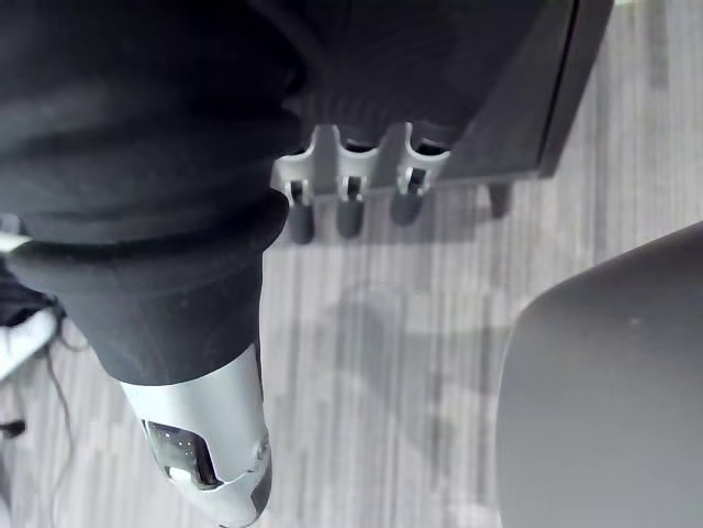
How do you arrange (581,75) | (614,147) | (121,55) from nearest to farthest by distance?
1. (121,55)
2. (581,75)
3. (614,147)

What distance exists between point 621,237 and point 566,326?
49.9 cm

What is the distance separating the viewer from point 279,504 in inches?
26.50

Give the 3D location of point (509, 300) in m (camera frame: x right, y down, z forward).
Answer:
(0.268, 0.039, 0.537)

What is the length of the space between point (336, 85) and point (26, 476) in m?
1.674

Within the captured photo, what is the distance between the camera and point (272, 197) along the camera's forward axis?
68mm

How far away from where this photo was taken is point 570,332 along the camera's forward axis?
11.9cm

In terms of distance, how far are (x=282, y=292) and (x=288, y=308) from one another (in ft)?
0.135

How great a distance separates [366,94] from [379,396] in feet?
1.985

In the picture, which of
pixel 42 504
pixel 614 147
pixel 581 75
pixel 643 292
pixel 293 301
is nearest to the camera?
pixel 643 292

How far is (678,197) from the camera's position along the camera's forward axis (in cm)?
46.5

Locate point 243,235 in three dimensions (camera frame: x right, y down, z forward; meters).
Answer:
(-0.019, -0.008, 0.062)

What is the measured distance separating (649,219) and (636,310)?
0.524 meters

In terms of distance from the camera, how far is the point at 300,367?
0.695 meters

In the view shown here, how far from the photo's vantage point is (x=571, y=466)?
14.4cm

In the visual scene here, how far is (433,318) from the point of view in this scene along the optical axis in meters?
0.586

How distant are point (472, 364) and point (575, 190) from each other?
0.319 metres

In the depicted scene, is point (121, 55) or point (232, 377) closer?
point (121, 55)

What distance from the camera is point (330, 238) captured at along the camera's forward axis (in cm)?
70.3

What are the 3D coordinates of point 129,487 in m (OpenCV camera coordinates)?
(-0.572, 0.563, 0.878)

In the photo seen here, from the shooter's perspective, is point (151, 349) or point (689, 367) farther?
point (689, 367)

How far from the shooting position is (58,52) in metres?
0.035
